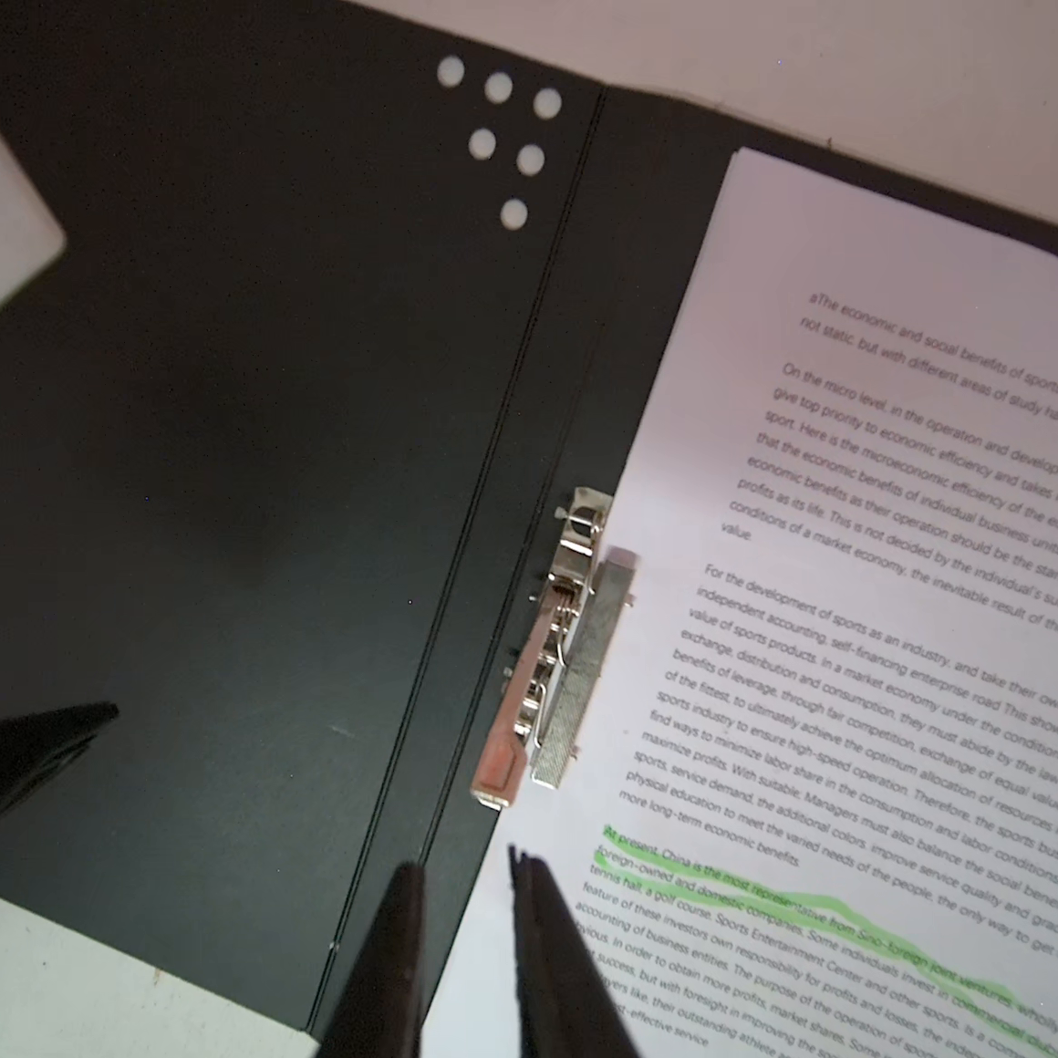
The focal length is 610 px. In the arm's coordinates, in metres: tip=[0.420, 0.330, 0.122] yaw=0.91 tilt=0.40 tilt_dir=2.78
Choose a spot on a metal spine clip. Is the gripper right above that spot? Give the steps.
Metal spine clip: at (546, 697)
Where the gripper would land: (496, 684)
Offset right in the image: about 0.016 m
Offset up in the image: about -0.004 m
Image right, in the arm's axes = (cos(yaw), sin(yaw)) = (cos(0.91), sin(0.91)) = (0.614, 0.790)
Image up, in the arm's axes = (-sin(yaw), cos(yaw)) = (-0.790, 0.614)
Move = offset right * image right + offset up * image up = 0.016 * (0.614, 0.790) + (-0.004) * (-0.790, 0.614) = (0.013, 0.010) m
Target = tip + move = (0.420, 0.330) + (0.013, 0.010) = (0.433, 0.340) m
Distance to move = sqrt(0.013^2 + 0.010^2) = 0.016 m
Lined up (within 0.02 m)? 0.016 < 0.02, so yes
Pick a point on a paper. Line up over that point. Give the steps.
Paper: at (990, 522)
Where the gripper would land: (496, 684)
Offset right in the image: about 0.144 m
Offset up in the image: about 0.048 m
Image right, in the arm's axes = (cos(yaw), sin(yaw)) = (cos(0.91), sin(0.91)) = (0.614, 0.790)
Image up, in the arm's axes = (-sin(yaw), cos(yaw)) = (-0.790, 0.614)
Move = offset right * image right + offset up * image up = 0.144 * (0.614, 0.790) + 0.048 * (-0.790, 0.614) = (0.050, 0.143) m
Target = tip + move = (0.420, 0.330) + (0.050, 0.143) = (0.470, 0.473) m
Distance to move = sqrt(0.050^2 + 0.143^2) = 0.151 m
Already lined up (within 0.02 m)? 0.151 >= 0.02, so no
